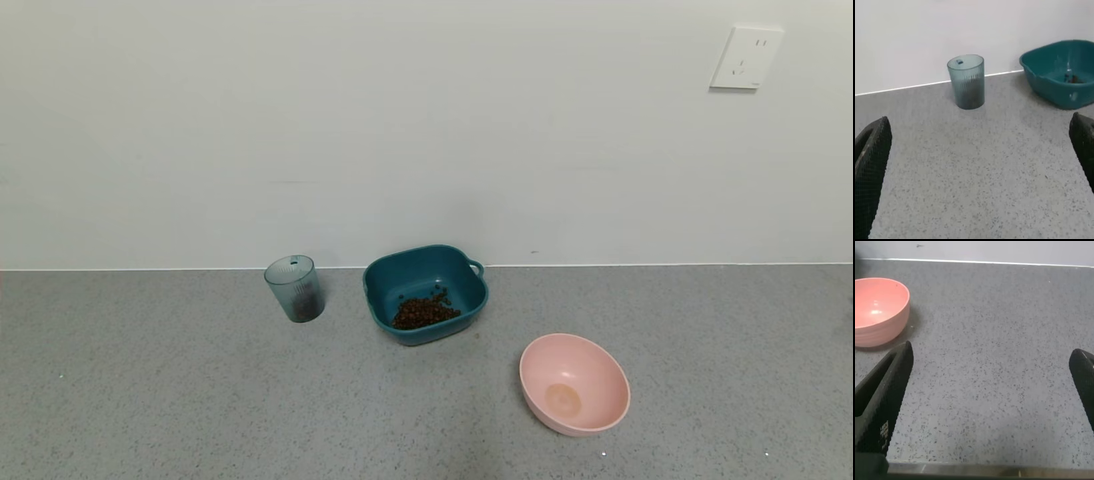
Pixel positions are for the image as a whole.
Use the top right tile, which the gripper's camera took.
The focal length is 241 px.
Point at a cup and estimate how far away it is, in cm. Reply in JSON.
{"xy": [966, 81], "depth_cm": 53.2}
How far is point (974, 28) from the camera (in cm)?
63.7
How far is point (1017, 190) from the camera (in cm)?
38.5
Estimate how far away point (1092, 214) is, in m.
0.338
